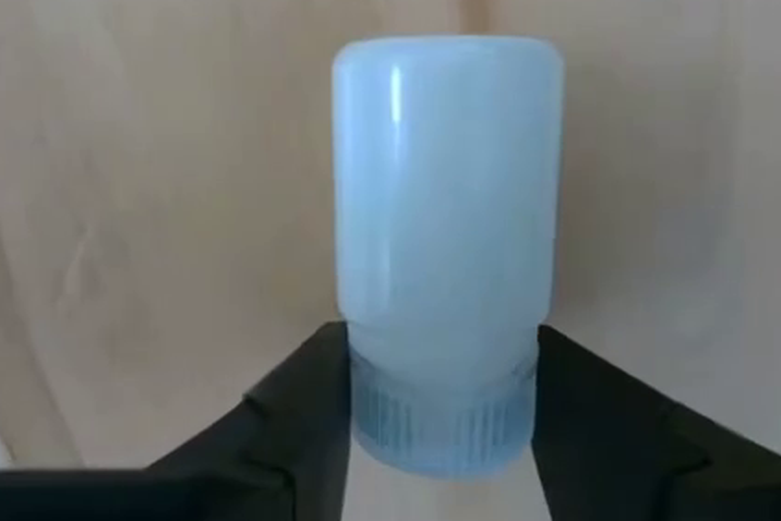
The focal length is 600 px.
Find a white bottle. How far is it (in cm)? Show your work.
Location: (449, 191)
Opposite edges: (448, 36), (448, 475)
Apparent span = 475 - 36 = 439 px
Physical span: about 6.4 cm
Distance from the camera = focal length * physical span / apparent span = 600 * 6.4 / 439 = 8.7 cm
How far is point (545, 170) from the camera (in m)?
0.087
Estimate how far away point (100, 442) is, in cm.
11.2
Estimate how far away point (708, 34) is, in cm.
10.9
